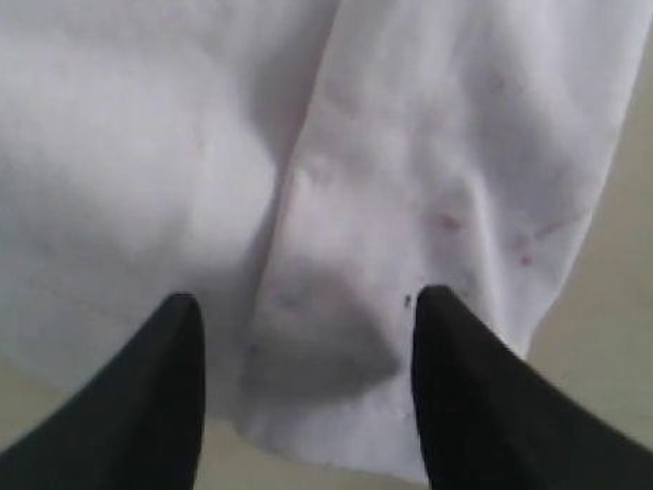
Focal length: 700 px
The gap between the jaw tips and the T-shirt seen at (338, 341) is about 1.0 inches.
